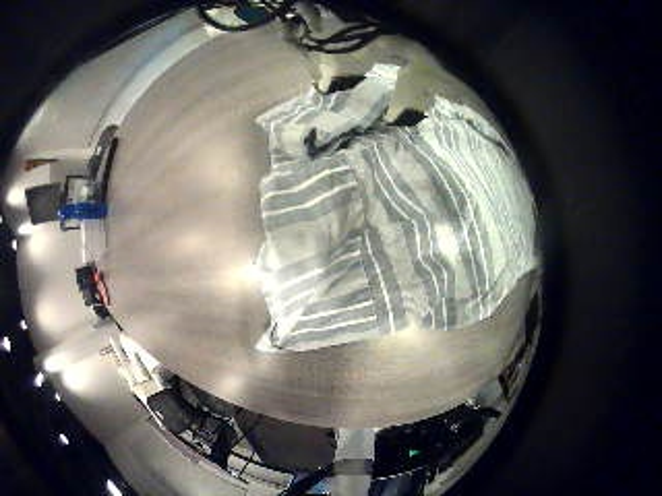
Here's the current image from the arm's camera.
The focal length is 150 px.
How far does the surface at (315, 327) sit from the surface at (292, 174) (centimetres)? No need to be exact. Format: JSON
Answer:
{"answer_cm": 12}
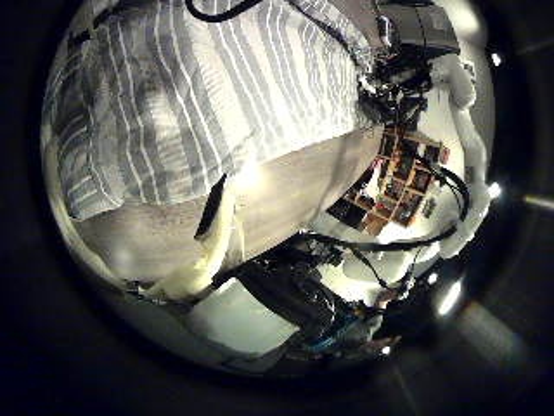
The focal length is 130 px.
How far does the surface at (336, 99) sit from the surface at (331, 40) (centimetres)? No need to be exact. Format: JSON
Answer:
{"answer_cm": 12}
